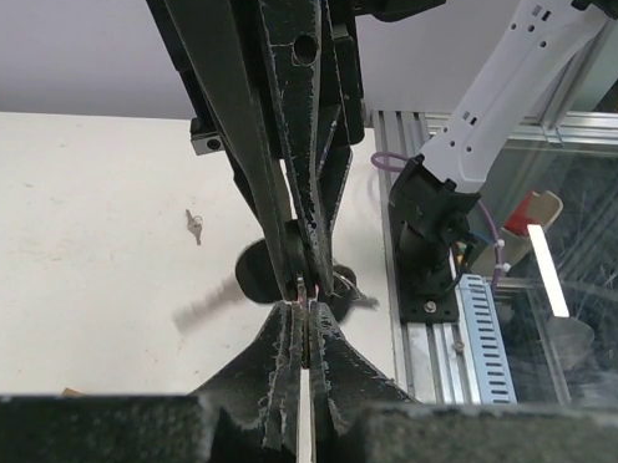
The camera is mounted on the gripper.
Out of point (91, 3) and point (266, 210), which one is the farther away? point (91, 3)
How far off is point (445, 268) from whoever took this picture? 60.3 cm from the camera.
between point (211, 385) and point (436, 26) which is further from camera Point (436, 26) lies farther out.
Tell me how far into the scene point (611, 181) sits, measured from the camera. Point (611, 181) sits about 74.7 cm away.
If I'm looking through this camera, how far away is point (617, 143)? Looks like 80.8 cm.
